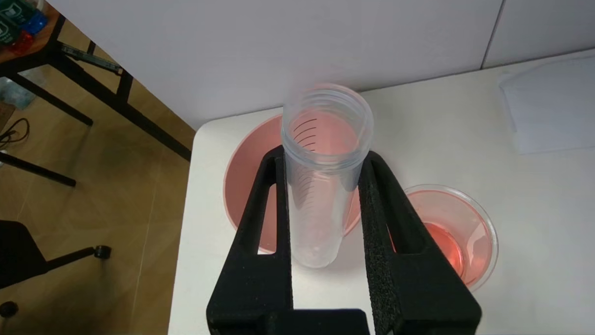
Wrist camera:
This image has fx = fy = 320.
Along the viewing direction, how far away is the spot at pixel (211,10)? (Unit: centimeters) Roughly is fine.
I'd estimate 30 centimeters.
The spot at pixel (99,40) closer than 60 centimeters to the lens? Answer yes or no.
yes
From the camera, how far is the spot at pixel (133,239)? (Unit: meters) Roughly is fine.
1.33 meters from the camera.
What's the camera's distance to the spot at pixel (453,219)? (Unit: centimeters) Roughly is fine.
Close to 26 centimeters.
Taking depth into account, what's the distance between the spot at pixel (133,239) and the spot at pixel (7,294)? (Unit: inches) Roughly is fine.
Roughly 28 inches in a straight line.
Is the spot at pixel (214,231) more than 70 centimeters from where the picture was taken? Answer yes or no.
no
